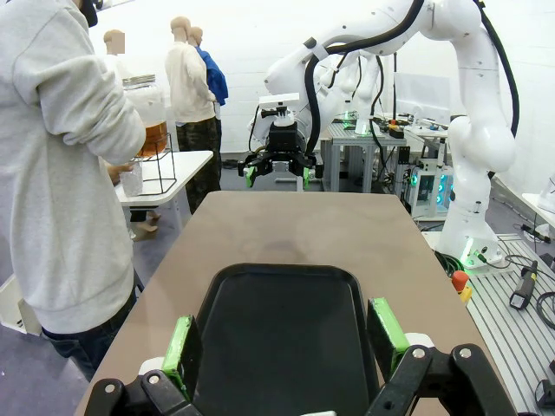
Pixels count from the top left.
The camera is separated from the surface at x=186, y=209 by 257.1cm.
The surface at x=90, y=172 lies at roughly 46.4cm from the camera.
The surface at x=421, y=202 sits 263.0cm from the camera.
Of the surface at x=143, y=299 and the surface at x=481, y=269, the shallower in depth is the surface at x=143, y=299.
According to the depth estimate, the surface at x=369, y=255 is 65.6cm from the camera.
